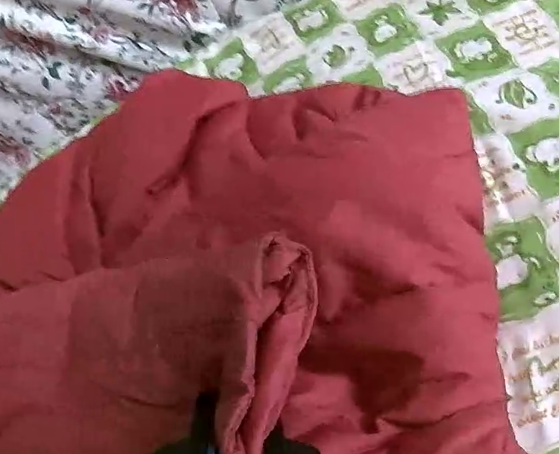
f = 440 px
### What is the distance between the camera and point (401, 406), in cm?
12.0 centimeters

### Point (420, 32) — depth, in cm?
26.8 centimeters

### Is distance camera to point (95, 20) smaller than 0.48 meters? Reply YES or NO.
YES

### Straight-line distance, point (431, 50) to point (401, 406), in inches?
8.9 inches

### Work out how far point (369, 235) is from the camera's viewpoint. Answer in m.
0.138 meters

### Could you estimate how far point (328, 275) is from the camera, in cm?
13.9 centimeters

